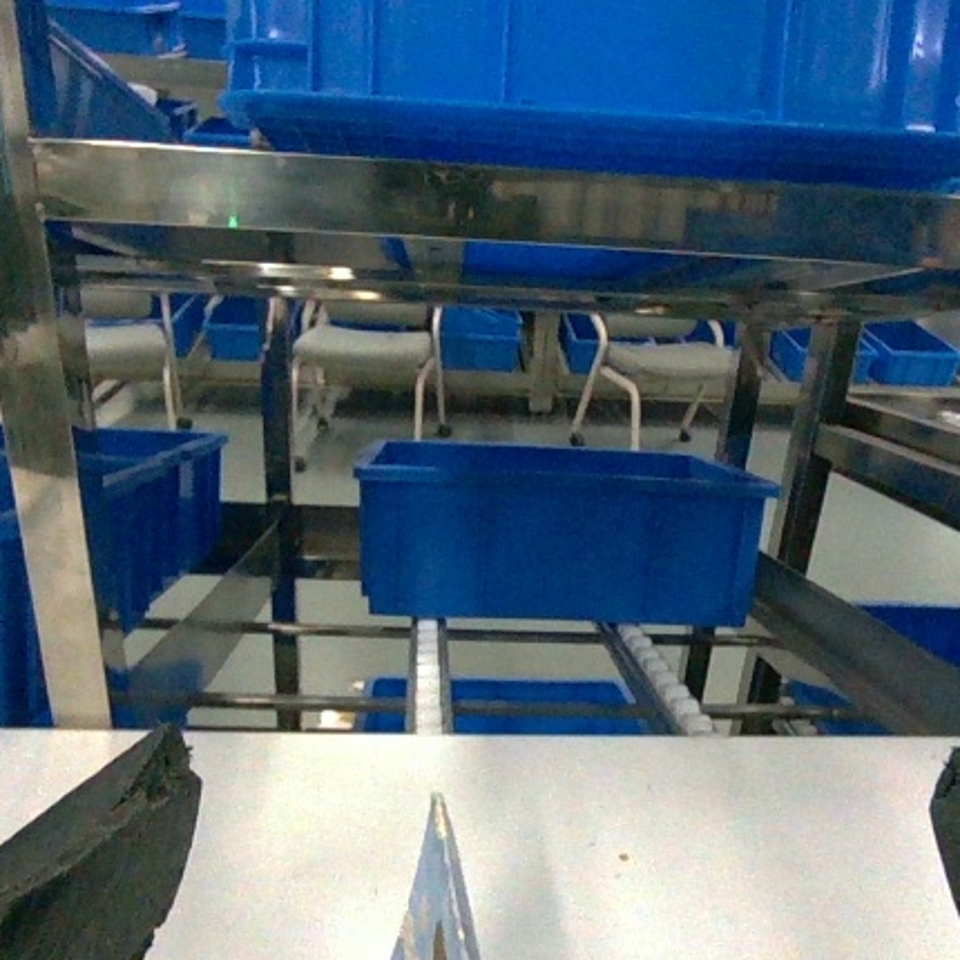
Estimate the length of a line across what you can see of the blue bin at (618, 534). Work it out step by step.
Physical size ≈ 44.4 cm
Edges: (363, 528), (758, 538)
Size in pixels = √((758 - 363)² + (538 - 528)²) = 395 px
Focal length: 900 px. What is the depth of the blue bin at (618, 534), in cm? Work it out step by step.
Distance = focal length · physical size / size in pixels = 900 · 44.4 / 395 = 101.2 cm
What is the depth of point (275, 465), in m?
1.242
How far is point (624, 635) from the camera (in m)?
1.020
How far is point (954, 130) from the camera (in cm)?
44.5
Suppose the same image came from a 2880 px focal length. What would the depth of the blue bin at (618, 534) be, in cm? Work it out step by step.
Distance = focal length · physical size / size in pixels = 2880 · 44.4 / 395 = 323.7 cm
